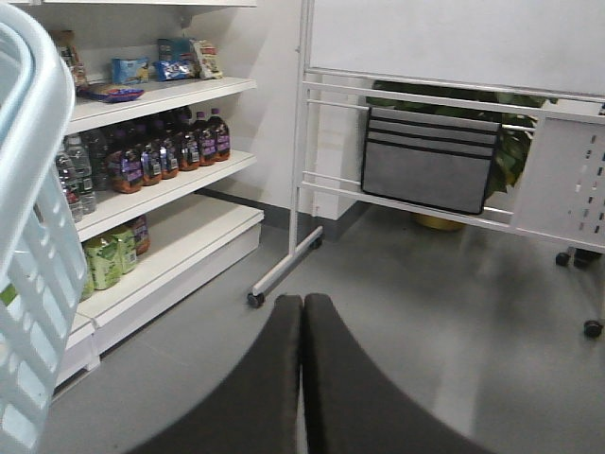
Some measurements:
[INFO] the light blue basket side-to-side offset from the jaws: 113 mm to the left.
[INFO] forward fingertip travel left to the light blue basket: 87 mm.
